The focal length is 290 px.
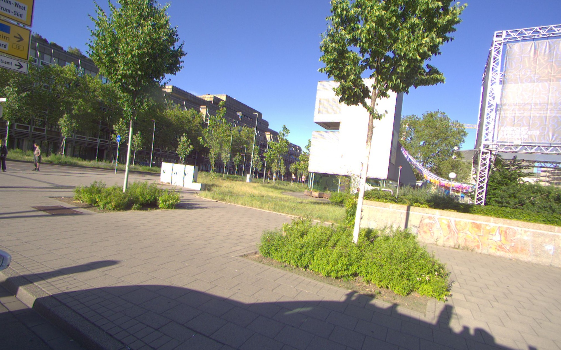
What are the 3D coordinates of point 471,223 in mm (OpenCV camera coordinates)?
(4965, 1024, 7566)

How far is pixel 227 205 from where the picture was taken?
11138mm

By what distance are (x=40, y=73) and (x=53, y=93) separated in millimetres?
3805

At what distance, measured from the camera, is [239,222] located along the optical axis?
777 centimetres

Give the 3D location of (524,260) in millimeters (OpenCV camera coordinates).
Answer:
(5889, 1829, 6998)

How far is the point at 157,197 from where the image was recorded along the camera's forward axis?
8803 millimetres

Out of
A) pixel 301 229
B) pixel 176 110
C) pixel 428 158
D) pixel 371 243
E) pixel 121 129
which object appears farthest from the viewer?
pixel 176 110

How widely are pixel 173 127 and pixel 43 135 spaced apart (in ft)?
80.6

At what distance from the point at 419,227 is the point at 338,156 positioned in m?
26.5

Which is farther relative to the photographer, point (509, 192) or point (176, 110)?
point (176, 110)

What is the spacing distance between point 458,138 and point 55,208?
251ft

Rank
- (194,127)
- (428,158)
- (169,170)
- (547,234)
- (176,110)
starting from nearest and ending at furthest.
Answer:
1. (547,234)
2. (169,170)
3. (428,158)
4. (176,110)
5. (194,127)

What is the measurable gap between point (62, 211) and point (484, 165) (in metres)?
16.9

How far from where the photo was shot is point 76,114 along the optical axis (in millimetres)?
48950

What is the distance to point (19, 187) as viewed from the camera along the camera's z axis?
10142 millimetres

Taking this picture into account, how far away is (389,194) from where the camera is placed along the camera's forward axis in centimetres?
1267

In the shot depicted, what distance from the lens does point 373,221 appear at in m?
8.78

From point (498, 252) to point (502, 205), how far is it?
26.3 ft

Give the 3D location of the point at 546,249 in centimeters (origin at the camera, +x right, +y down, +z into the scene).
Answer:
(624, 151, 680)

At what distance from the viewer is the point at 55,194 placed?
9.15 m

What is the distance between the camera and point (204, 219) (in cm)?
765

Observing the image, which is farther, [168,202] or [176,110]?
[176,110]

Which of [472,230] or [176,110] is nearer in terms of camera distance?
[472,230]
